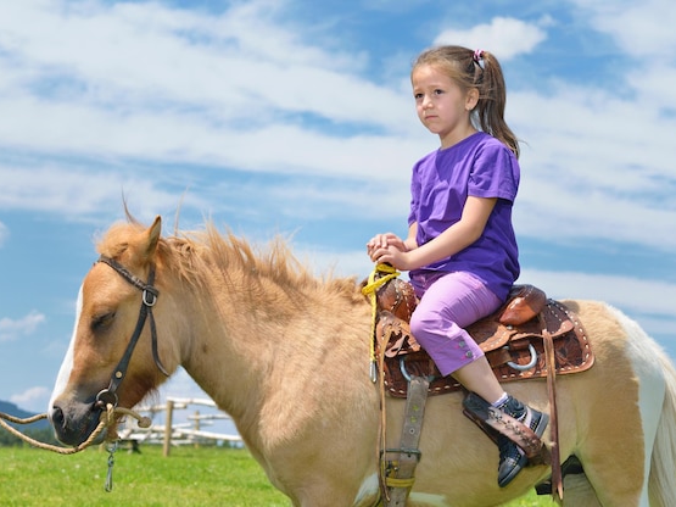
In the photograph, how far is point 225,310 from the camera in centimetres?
450

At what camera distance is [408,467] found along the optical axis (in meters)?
4.33

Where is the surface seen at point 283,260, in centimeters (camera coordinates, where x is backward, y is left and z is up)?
(-480, 32, -4)

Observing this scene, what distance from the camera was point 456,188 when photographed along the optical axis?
15.5 feet

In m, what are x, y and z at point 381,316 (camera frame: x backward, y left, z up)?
(-4.69, -0.25, -0.36)

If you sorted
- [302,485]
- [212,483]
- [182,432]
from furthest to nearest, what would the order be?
1. [182,432]
2. [212,483]
3. [302,485]

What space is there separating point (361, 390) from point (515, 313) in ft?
3.40

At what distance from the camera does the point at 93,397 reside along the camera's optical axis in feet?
14.1

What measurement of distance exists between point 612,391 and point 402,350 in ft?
4.26

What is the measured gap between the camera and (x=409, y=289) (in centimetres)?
478

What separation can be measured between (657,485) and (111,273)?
3.52 meters

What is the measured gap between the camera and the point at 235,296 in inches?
179

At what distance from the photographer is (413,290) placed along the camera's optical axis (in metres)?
4.80

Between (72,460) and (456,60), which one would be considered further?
(72,460)

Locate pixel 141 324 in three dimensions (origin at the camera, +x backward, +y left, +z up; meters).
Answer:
(-4.34, 1.04, -0.38)

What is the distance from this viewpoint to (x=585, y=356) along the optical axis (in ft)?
15.4

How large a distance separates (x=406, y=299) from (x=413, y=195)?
0.80 m

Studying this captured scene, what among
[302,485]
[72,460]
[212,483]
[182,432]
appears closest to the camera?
[302,485]

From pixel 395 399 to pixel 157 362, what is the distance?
130cm

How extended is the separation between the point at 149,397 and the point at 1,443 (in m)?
35.1

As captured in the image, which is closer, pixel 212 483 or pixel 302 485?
pixel 302 485

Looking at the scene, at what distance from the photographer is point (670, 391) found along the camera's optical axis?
5102mm

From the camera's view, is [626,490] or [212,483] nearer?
[626,490]
